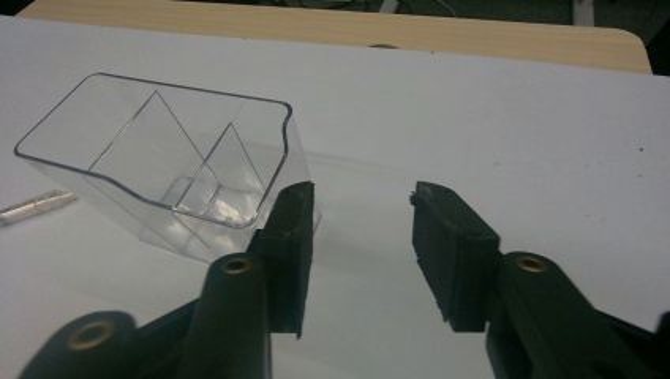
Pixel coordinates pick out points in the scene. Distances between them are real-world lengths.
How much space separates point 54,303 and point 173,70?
24.8 centimetres

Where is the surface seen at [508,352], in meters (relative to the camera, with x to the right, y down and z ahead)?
(0.033, 0.031, 0.065)

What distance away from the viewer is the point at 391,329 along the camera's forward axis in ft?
0.656

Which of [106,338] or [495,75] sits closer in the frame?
[106,338]

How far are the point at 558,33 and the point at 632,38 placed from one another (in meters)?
0.070

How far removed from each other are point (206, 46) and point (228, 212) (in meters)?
0.230

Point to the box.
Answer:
[160, 158]

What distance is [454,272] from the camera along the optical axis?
7.4 cm

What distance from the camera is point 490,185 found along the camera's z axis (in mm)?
247

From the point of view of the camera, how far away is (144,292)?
9.00 inches

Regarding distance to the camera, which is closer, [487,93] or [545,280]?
[545,280]

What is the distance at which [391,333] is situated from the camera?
0.199m

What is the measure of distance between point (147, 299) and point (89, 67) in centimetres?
31.1

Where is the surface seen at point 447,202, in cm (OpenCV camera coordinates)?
(2.9, 0.4, 8.7)

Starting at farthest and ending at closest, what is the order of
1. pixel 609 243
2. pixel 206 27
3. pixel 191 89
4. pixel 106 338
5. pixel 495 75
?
1. pixel 206 27
2. pixel 495 75
3. pixel 609 243
4. pixel 191 89
5. pixel 106 338

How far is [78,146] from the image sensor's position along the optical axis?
0.215 meters

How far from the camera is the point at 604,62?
34.4 centimetres

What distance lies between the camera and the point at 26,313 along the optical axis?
0.229 meters
